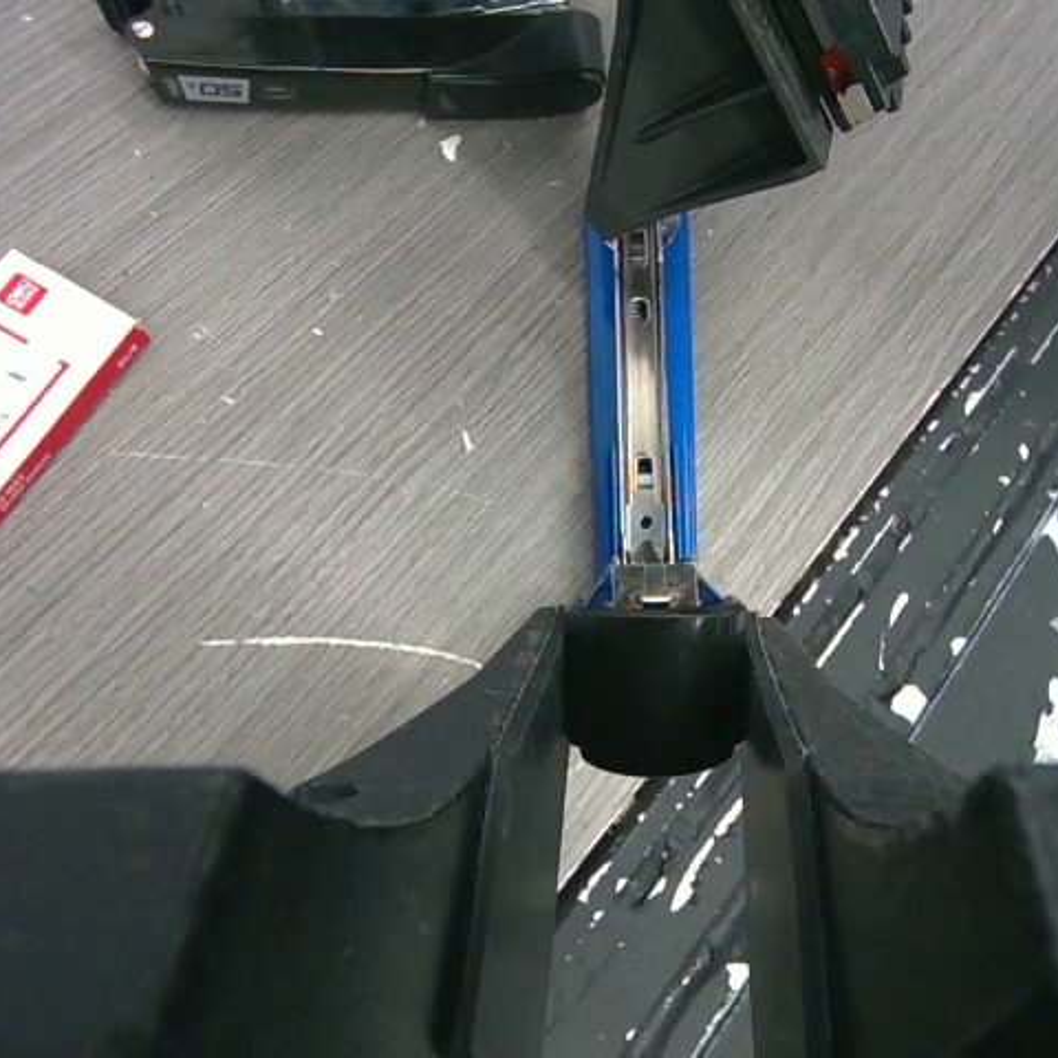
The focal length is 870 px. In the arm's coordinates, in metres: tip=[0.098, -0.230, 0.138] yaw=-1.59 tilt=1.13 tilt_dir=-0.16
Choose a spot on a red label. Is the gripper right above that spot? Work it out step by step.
Red label: pixel (23, 292)
Going straight down, the gripper lands at: (648, 630)
Gap right in the image ≈ -0.149 m
Gap up in the image ≈ 0.102 m
Image right, in the arm's axes = (cos(yaw), sin(yaw)) = (cos(-1.59), sin(-1.59)) = (-0.019, -1.000)
Image up, in the arm's axes = (-sin(yaw), cos(yaw)) = (1.000, -0.019)
Move = gap right × image right + gap up × image up = -0.149 × (-0.019, -1.000) + 0.102 × (1.000, -0.019) = (0.105, 0.147) m
Goal = tip + move = (0.098, -0.230) + (0.105, 0.147) = (0.203, -0.083) m
Length of the move = √(0.105² + 0.147²) = 0.181 m
Lined up (within 0.02 m)? 0.181 ≥ 0.02, so no
